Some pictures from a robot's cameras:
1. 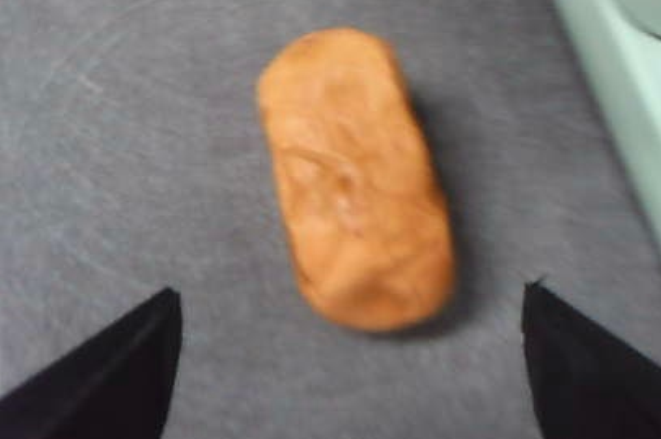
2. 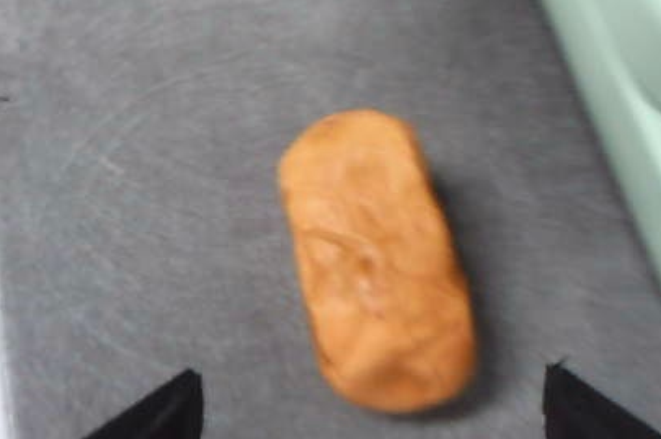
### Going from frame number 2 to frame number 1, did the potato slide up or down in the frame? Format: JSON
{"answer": "up"}

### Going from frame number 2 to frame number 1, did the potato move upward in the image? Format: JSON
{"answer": "yes"}

